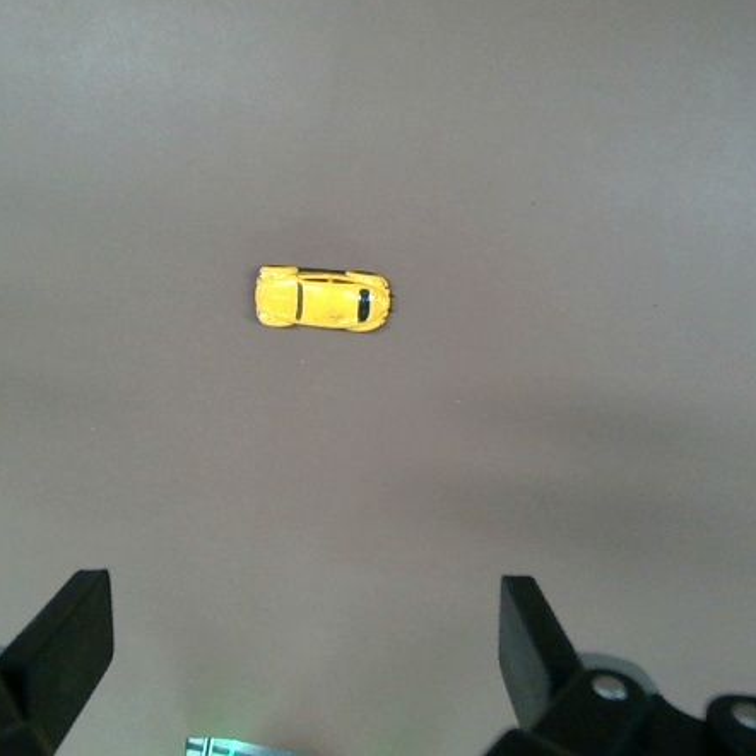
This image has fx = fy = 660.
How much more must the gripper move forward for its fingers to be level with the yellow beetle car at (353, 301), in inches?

13.8in.

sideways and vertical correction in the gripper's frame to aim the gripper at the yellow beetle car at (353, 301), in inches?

Right by 0.5in, then up by 2.2in.

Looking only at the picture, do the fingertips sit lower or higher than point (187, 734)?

Higher.

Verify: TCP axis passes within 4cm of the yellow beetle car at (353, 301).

No.

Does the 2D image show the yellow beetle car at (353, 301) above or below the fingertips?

Above.

